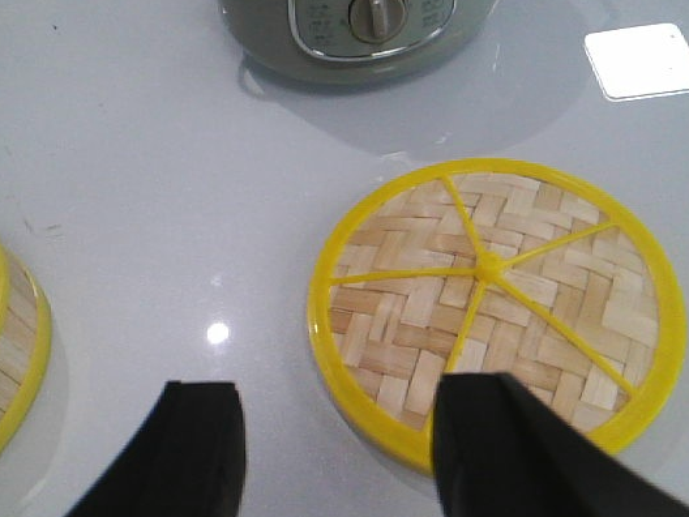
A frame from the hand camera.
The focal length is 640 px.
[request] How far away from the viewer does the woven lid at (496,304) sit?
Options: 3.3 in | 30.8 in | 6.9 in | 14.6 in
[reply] 14.6 in
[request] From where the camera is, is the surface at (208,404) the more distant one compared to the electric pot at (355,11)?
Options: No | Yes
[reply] No
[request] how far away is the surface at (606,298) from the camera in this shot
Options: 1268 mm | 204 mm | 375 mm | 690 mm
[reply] 375 mm
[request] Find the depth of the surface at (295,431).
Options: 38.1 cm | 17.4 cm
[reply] 38.1 cm
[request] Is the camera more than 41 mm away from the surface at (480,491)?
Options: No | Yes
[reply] Yes
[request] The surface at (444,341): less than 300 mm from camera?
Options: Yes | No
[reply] No
